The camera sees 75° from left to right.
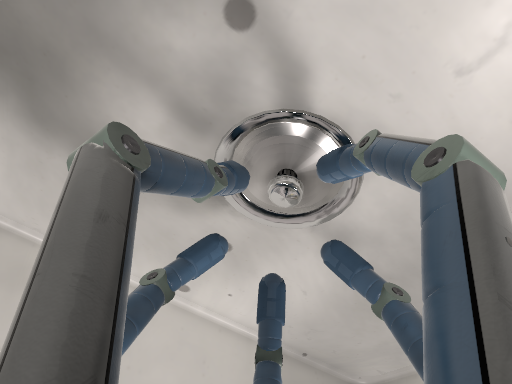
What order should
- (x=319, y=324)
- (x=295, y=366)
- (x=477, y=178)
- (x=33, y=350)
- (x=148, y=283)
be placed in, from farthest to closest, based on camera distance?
1. (x=295, y=366)
2. (x=319, y=324)
3. (x=148, y=283)
4. (x=477, y=178)
5. (x=33, y=350)

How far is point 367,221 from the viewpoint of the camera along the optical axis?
0.721ft

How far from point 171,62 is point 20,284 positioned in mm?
218

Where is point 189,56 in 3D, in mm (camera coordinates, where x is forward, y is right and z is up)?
(164, -33, 67)

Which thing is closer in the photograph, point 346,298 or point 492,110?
point 492,110

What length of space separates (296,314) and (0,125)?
271 mm

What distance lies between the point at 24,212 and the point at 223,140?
18.7cm

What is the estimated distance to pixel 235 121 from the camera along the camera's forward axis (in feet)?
0.605

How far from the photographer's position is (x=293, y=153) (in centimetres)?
18.4

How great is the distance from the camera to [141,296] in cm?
13.9

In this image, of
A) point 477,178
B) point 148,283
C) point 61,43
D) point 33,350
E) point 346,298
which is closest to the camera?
point 33,350

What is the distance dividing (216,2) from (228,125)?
0.061m

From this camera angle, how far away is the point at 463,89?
0.513 feet

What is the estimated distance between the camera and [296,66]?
0.160m

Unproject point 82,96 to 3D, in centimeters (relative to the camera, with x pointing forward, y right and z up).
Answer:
(18.8, -9.8, 5.4)

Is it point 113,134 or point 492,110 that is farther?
point 492,110

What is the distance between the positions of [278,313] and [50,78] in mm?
177

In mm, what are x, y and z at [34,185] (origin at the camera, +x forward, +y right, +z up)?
(242, -162, 5)

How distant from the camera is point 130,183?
0.231 ft

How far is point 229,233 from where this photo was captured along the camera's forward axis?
0.810 feet

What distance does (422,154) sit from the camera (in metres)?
0.081

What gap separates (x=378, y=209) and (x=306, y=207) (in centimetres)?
4.6

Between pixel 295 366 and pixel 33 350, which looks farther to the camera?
pixel 295 366
